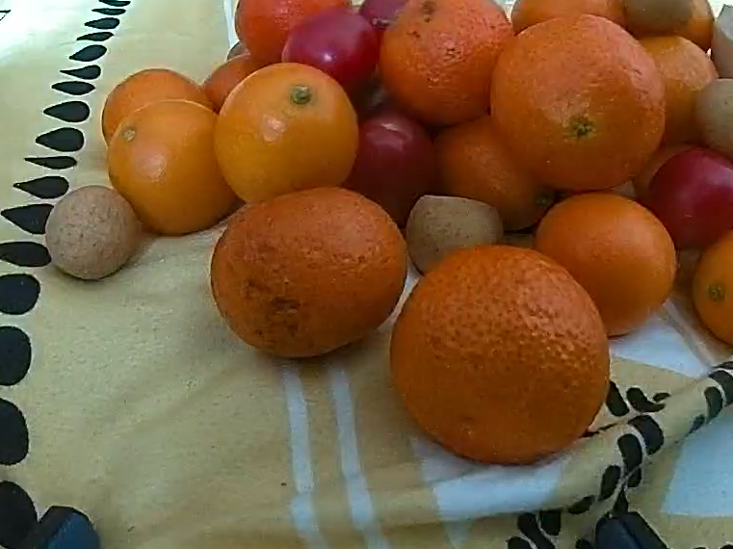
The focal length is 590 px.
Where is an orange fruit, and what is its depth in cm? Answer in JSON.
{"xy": [497, 352], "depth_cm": 9.4}
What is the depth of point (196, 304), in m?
0.13
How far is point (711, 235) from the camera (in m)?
0.13
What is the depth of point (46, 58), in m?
0.22
